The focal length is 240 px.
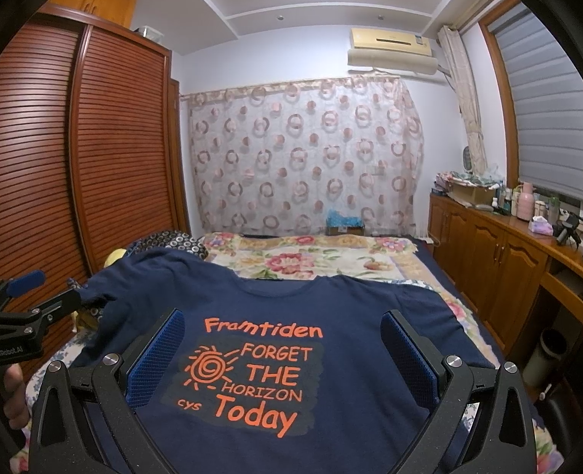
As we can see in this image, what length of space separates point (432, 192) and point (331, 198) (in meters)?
0.979

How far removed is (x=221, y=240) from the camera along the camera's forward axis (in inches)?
58.44

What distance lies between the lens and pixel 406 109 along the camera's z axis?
1.713 metres

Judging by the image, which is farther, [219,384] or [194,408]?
[219,384]

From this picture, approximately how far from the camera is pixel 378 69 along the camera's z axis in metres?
1.645

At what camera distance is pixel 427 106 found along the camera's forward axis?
5.491 ft

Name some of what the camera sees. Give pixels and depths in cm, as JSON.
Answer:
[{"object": "floral quilt", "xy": [312, 256], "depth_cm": 129.9}]

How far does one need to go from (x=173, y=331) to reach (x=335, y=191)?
6.795ft

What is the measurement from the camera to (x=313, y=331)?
32.2 cm

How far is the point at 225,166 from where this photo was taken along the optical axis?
6.907 ft

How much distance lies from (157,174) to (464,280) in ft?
6.936

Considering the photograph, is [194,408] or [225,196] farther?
[225,196]

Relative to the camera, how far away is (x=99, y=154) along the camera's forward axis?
0.713m

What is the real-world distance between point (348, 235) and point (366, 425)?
1.385 metres

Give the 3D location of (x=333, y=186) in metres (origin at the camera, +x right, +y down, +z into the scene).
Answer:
(0.376, -0.451, 2.054)

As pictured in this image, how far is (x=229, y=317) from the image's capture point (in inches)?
14.20

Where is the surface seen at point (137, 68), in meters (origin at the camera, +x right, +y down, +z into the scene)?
(-0.810, -0.915, 0.805)

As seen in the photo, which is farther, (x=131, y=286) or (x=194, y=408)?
(x=131, y=286)
